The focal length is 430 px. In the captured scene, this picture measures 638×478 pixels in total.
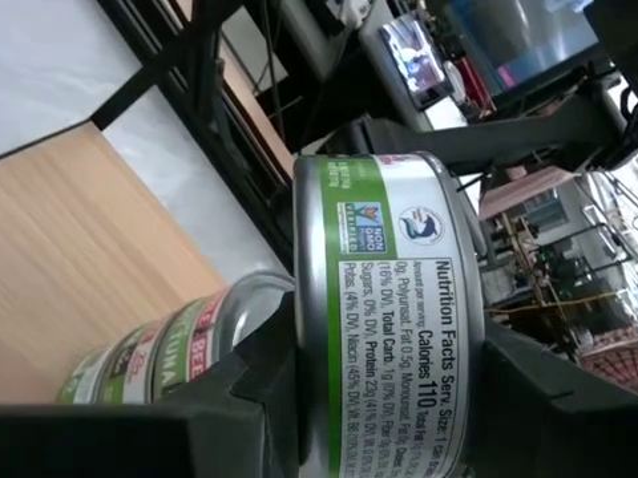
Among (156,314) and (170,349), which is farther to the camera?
(156,314)

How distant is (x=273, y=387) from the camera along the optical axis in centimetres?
6.7

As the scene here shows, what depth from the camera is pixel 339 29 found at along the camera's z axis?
748 millimetres

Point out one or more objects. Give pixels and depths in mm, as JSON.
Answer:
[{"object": "green-labelled tin", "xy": [384, 312], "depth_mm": 79}]

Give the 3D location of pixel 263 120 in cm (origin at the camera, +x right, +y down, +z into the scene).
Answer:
(-6.9, -15.1, 54.7)

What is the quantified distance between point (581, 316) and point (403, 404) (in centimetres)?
469.2

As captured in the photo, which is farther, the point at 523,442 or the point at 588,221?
the point at 588,221

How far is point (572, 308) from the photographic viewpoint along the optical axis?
13.334ft

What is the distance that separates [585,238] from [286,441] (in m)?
5.201

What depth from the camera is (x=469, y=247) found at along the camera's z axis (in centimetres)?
8.4

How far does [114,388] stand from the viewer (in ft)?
0.515

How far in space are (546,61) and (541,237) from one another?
454.3 centimetres

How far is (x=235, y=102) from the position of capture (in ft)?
1.648

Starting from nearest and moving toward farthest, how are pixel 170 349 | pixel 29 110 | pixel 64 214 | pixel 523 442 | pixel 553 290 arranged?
pixel 523 442 → pixel 170 349 → pixel 64 214 → pixel 29 110 → pixel 553 290

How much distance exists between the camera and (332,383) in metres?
0.079

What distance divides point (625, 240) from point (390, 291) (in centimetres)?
515.5

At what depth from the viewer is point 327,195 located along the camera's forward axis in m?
0.090

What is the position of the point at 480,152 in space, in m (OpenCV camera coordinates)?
(0.164, -0.088, 0.425)
